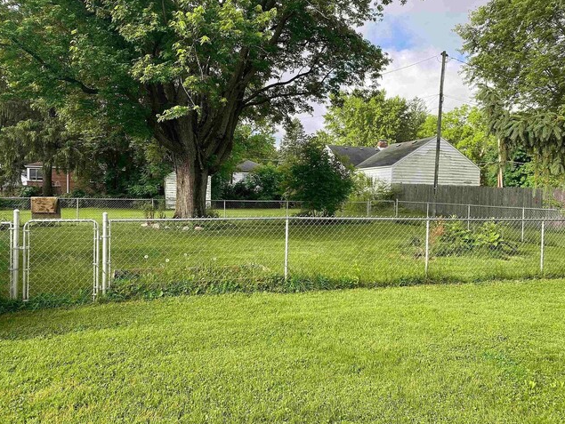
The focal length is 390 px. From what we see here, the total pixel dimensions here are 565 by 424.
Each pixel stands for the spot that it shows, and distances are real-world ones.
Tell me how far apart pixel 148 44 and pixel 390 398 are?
1003 centimetres

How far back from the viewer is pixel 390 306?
15.9 ft

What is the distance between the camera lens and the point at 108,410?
250 cm

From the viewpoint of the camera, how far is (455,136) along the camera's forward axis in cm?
3878

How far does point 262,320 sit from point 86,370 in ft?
5.90

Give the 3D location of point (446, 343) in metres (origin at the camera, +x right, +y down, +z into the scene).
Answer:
(1.55, 1.24, 3.65)

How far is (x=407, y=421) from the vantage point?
95.8 inches

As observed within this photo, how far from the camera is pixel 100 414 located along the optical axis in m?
2.45

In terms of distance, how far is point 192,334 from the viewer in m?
3.80

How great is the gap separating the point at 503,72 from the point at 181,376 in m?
19.7

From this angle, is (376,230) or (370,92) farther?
(370,92)

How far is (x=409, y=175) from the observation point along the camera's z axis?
23660 millimetres

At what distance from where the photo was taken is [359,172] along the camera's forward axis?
23.0 meters

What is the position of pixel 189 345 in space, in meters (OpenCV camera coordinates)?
(-0.85, 1.22, 3.54)

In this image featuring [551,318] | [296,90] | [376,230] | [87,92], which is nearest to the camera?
[551,318]

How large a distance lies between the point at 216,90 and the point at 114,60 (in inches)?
105

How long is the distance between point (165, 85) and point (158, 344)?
10523 mm

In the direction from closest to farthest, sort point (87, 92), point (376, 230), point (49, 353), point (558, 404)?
1. point (558, 404)
2. point (49, 353)
3. point (87, 92)
4. point (376, 230)

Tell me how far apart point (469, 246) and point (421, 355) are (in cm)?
580

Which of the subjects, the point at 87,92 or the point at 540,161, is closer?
the point at 540,161

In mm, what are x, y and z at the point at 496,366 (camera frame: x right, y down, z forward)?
(1766, 1275, 3177)

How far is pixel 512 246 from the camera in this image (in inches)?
345

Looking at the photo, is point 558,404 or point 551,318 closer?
point 558,404
